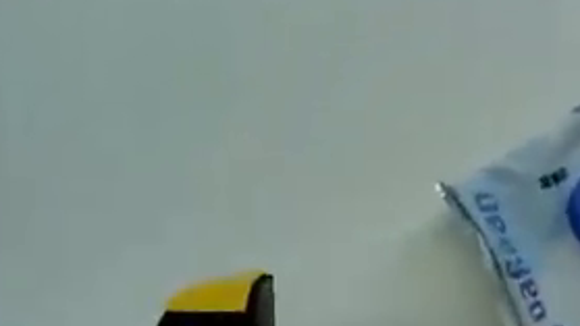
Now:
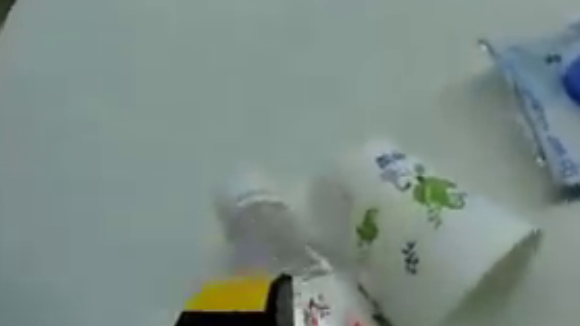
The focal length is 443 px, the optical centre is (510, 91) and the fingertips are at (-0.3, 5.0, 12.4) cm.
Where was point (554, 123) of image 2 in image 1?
[553, 300]
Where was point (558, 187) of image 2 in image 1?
out of view
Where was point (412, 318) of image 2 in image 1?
out of view
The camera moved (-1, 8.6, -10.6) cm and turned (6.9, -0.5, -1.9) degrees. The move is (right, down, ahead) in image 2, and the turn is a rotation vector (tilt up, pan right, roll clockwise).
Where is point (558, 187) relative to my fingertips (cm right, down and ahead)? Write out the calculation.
Match in image 1: out of view, so can't triangulate
Depth by eye ≈ 24.1 cm
Right of the camera = (x − centre x) × depth ÷ focal length = (558 − 510) × 24.1 ÷ 443 = 2.6 cm
Down from the camera = (y − centre y) × depth ÷ focal length = (187 − 91) × 24.1 ÷ 443 = 5.2 cm
From the fingertips = (right, down, depth) − fingertips = (2.6, 5.2, 24.1) − (-0.3, 5.0, 12.4) = (2.9, 0.2, 11.7) cm
Would the fingertips close on that exact spot? no
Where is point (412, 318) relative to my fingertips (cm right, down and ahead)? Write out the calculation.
Match in image 1: out of view, so can't triangulate
Depth by eye ≈ 13.8 cm
Right of the camera ≈ -3.5 cm
Down from the camera ≈ 8.0 cm
From the fingertips = (right, down, depth) − fingertips = (-3.5, 8.0, 13.8) − (-0.3, 5.0, 12.4) = (-3.2, 3.0, 1.4) cm
Would the fingertips close on that exact spot? no
